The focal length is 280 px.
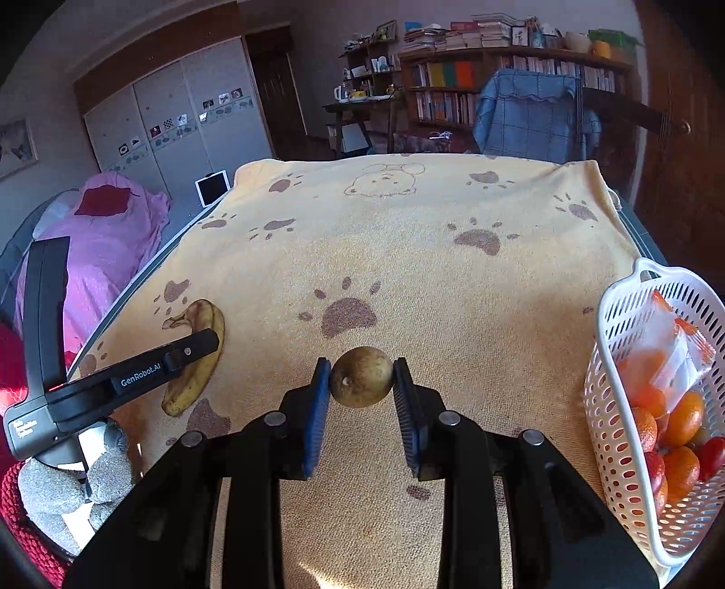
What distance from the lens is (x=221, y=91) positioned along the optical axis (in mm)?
2476

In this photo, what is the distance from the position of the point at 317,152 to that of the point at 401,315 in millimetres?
3908

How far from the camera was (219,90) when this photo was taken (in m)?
2.454

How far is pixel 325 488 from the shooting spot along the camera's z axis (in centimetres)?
13.2

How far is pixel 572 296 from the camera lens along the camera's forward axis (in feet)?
0.604

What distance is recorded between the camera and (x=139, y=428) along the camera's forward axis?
0.550 feet

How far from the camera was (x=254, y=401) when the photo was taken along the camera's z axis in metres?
0.180

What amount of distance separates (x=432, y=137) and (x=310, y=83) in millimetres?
3590

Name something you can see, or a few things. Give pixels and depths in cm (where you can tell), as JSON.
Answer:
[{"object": "small round brownish fruit", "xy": [361, 377], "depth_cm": 11.1}, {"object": "white slotted basket", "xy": [612, 408]}, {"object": "banana", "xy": [199, 376], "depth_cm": 18.6}]

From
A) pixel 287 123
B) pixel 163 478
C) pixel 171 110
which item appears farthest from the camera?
pixel 287 123

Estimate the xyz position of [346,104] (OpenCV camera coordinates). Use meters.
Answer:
(-0.106, -1.708, 2.047)

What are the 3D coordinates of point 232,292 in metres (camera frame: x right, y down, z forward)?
(-0.129, -0.005, 0.267)

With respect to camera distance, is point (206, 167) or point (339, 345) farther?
point (206, 167)

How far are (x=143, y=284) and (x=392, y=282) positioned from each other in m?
0.337

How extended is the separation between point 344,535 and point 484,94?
59.91 inches

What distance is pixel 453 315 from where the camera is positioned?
0.657 ft

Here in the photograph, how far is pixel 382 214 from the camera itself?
0.309 m
